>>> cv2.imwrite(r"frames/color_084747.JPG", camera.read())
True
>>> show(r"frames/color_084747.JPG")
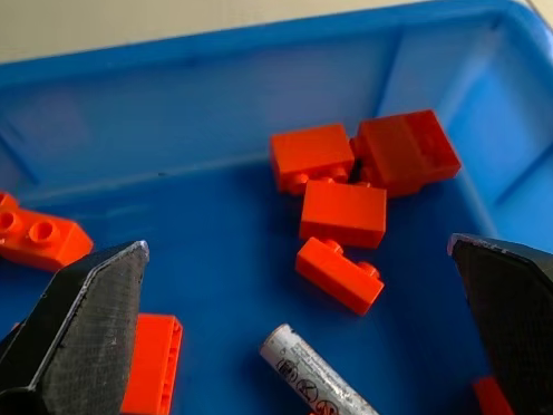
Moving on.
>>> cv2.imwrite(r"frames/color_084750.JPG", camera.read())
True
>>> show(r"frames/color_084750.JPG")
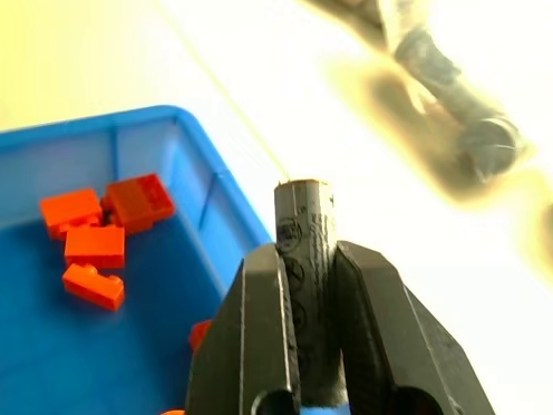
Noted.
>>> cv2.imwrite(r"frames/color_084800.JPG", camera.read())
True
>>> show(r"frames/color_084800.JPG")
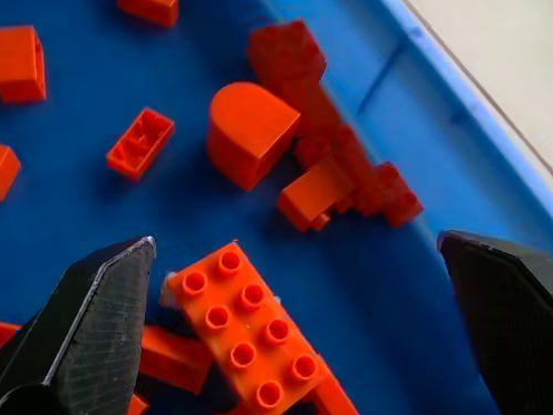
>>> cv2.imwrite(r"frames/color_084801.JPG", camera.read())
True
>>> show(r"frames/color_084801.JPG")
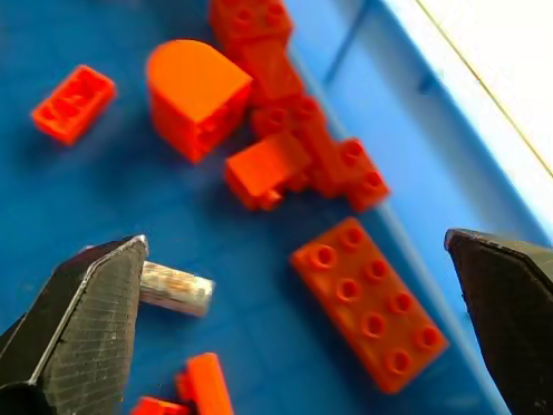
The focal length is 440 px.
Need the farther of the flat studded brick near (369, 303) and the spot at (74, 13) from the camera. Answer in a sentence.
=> Out of the flat studded brick near (369, 303) and the spot at (74, 13), the one further from the camera is the spot at (74, 13).
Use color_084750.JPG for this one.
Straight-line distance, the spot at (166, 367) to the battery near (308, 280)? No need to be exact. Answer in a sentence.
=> The 3D distance between the spot at (166, 367) and the battery near (308, 280) comes to 149 mm.
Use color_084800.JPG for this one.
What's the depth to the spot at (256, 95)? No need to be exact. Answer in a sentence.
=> The z-distance from the camera to the spot at (256, 95) is 183 mm.
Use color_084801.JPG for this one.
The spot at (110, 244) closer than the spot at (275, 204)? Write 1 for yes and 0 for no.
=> 1
